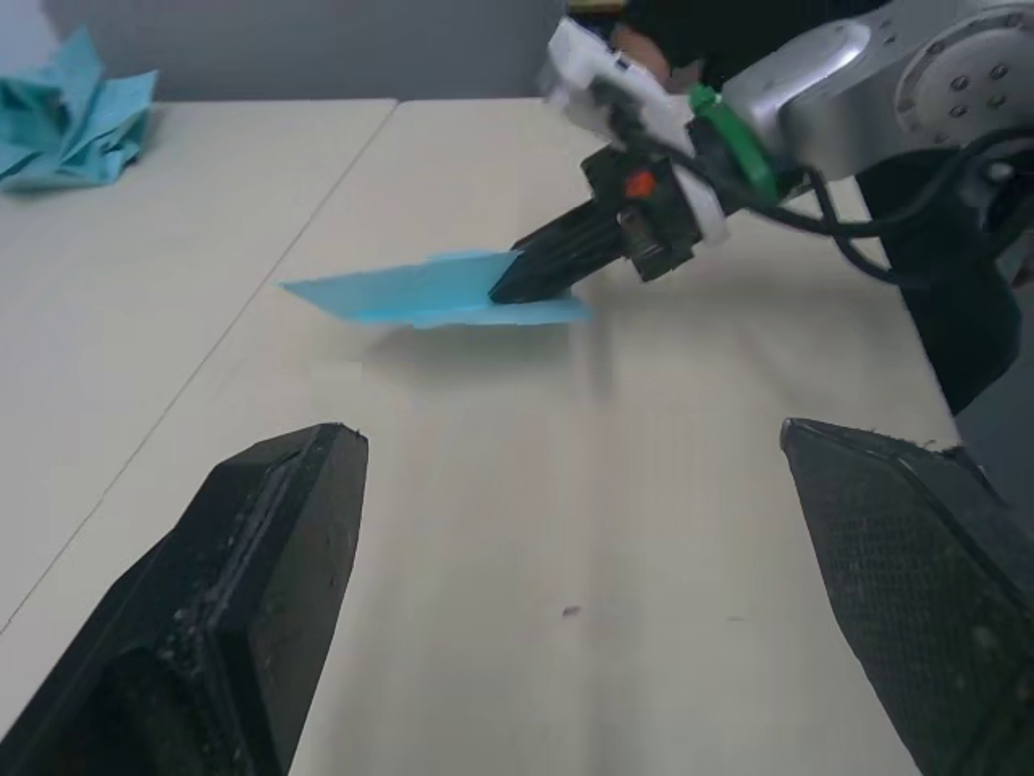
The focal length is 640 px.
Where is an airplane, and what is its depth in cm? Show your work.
Location: (414, 293)
Edge pixels: (434, 256), (436, 326)
Size in pixels = √((436 - 434)² + (326 - 256)²) = 70 px
Real size ≈ 3.3 cm
Depth = focal length × real size / size in pixels = 640 × 3.3 / 70 = 30.2 cm
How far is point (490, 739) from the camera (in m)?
0.21
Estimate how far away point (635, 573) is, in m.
0.25
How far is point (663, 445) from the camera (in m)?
0.29
